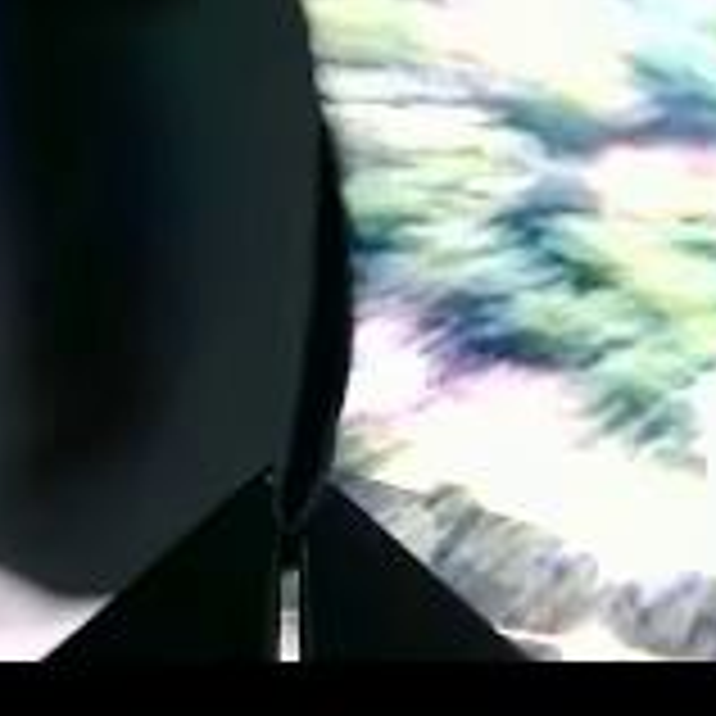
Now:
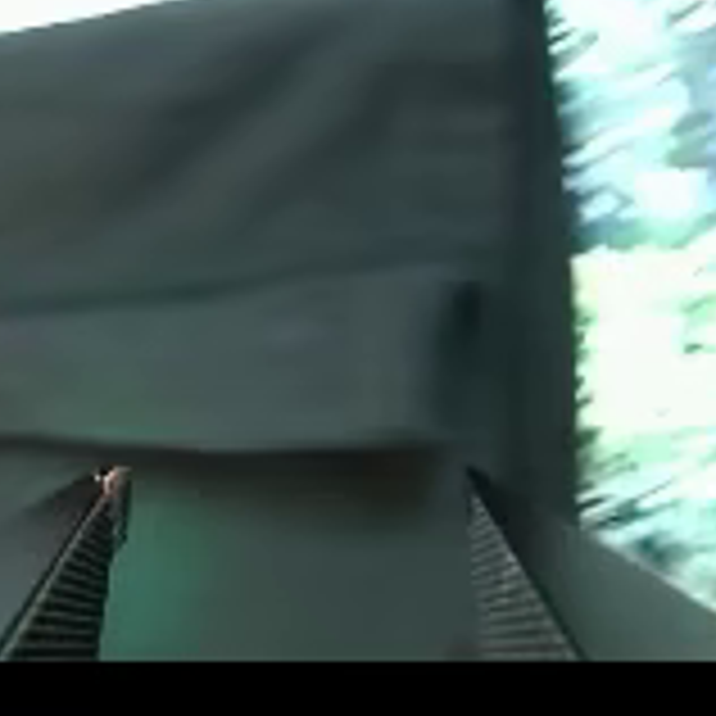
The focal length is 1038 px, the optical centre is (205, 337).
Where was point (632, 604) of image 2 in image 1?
on the gripper
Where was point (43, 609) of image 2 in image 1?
on the gripper
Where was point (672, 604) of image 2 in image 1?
on the gripper
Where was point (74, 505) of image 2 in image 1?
on the gripper
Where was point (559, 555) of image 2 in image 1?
on the gripper
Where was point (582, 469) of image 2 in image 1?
moved
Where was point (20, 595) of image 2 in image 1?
on the gripper
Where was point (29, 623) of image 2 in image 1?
on the gripper
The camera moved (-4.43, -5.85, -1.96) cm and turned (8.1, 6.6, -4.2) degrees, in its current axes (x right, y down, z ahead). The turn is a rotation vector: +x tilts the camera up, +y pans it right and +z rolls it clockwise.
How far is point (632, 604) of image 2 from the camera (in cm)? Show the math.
Same point in image 1: it moves with the camera, so can't triangulate
Depth by eye ~ 11.5 cm
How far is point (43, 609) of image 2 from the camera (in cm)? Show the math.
Same point in image 1: it moves with the camera, so can't triangulate
Depth by eye ~ 12.8 cm
